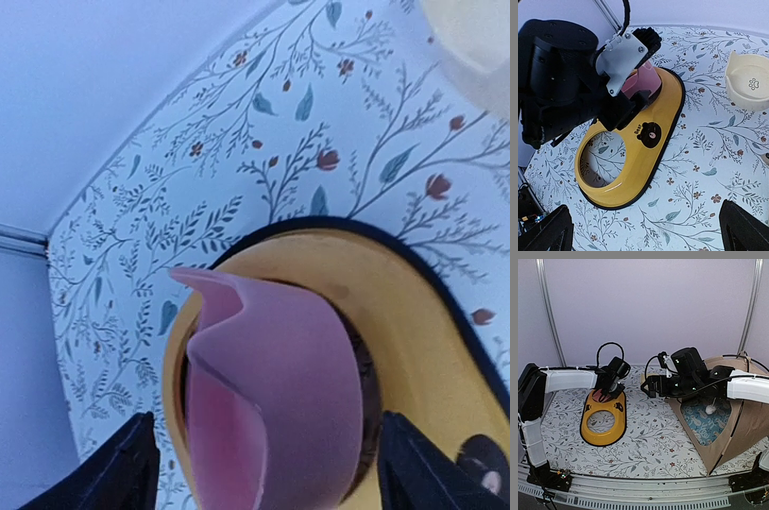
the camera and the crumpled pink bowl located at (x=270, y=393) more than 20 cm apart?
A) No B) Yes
A
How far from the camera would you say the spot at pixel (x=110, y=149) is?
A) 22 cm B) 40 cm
B
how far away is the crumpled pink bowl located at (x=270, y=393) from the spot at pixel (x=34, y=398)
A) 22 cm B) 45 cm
B
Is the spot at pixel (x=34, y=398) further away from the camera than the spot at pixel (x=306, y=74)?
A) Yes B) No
A
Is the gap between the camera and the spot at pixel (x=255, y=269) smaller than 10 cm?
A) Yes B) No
B
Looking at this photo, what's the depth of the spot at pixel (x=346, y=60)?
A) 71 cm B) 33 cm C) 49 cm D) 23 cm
D
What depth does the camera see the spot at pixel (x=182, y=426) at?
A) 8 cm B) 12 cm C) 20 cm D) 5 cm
C
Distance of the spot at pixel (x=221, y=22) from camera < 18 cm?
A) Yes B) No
B
